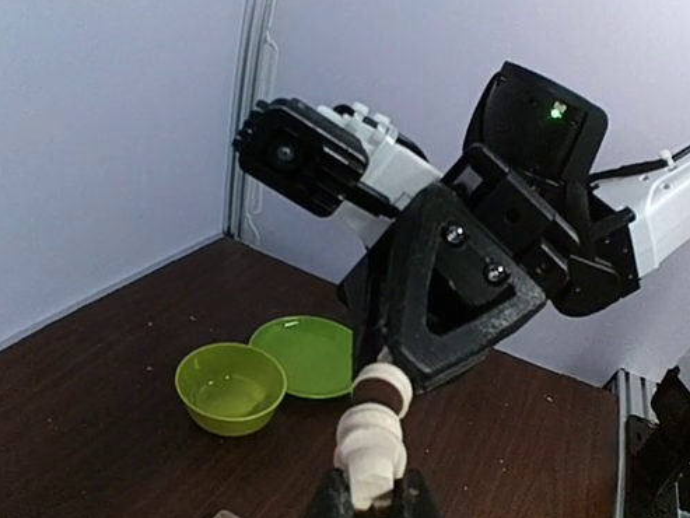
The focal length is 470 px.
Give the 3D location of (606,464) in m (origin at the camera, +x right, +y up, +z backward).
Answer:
(0.311, -0.250, -0.471)

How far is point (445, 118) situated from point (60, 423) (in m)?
0.627

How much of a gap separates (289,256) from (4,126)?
542 millimetres

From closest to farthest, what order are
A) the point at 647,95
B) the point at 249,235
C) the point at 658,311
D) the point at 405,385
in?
the point at 405,385
the point at 647,95
the point at 658,311
the point at 249,235

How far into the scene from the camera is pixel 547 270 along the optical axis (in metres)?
0.177

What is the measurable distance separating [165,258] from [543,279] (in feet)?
2.253

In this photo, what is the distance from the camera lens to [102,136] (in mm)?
562

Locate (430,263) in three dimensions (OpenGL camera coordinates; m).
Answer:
(0.028, -0.002, -0.151)

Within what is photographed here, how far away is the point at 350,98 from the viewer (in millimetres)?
712

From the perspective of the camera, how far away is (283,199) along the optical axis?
2.728ft

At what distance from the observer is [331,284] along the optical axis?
2.453 ft

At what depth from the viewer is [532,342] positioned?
71.0cm

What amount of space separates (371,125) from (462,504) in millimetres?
382

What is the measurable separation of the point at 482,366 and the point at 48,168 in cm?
62.6

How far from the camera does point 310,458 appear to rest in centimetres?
44.5

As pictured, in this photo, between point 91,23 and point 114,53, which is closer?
point 91,23

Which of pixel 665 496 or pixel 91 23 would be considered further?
pixel 91 23

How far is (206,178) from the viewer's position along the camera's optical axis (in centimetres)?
78.8

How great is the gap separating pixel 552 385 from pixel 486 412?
129 mm

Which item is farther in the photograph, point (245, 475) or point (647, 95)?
point (647, 95)

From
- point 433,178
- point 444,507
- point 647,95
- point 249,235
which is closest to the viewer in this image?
point 433,178

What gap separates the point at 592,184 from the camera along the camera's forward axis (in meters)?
0.295

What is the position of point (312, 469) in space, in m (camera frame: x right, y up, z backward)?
(-0.033, -0.207, -0.433)
